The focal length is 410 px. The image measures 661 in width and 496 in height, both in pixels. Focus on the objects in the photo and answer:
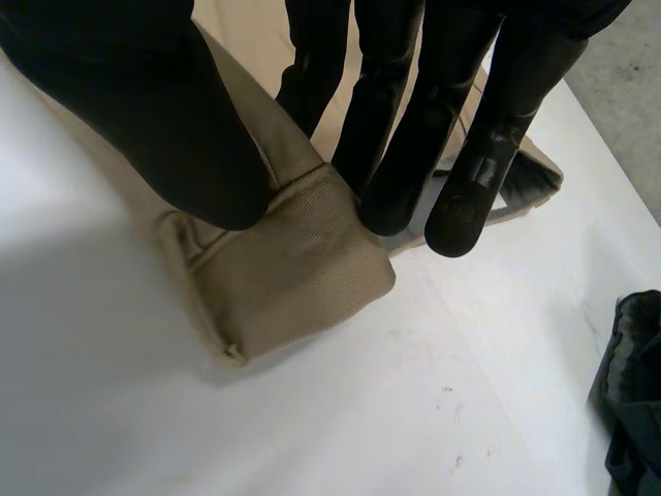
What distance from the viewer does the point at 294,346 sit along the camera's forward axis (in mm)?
176

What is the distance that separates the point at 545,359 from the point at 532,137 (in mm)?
253

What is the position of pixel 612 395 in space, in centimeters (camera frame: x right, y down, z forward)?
(20.0, 10.6, 28.2)

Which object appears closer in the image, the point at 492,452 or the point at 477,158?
the point at 477,158

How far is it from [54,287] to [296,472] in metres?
0.109

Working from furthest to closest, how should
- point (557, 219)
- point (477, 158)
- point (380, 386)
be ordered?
point (557, 219) → point (380, 386) → point (477, 158)

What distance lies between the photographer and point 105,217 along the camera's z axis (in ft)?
0.498

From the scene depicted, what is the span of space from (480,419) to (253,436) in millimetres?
135

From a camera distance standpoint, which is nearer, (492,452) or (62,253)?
(62,253)

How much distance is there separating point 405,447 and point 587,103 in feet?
2.103

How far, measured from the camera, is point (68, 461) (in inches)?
4.66

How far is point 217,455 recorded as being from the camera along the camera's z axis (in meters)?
0.141

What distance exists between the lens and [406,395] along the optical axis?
19.9 cm

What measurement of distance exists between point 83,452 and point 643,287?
53.6 cm

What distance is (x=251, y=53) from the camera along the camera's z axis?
8.87 inches

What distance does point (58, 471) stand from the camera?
0.116 meters

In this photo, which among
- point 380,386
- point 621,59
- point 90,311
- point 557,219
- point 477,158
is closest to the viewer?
point 477,158

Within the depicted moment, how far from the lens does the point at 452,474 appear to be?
7.70 inches

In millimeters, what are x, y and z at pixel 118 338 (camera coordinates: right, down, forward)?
(-71, 32, 138)

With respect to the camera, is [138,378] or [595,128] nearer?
[138,378]

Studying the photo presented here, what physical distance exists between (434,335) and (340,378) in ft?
0.234

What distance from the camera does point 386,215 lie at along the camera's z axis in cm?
12.0

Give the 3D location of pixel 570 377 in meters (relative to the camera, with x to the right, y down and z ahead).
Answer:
(0.175, 0.095, 0.289)
